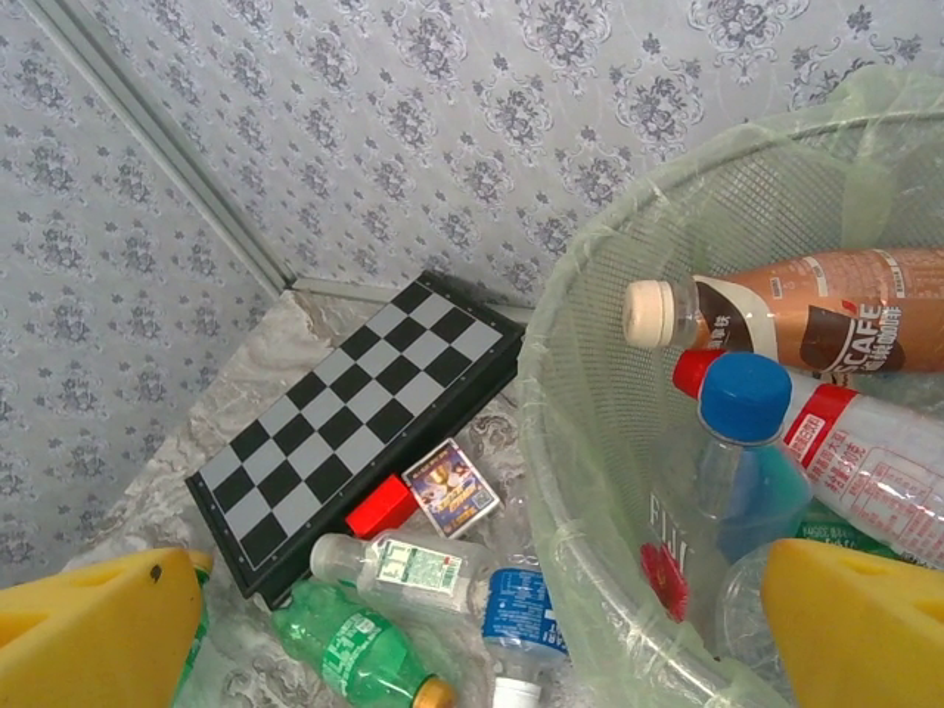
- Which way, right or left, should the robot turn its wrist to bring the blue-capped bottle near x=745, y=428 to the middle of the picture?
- Right.
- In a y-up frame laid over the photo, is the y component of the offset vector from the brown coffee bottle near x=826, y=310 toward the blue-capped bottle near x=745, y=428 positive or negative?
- Negative.
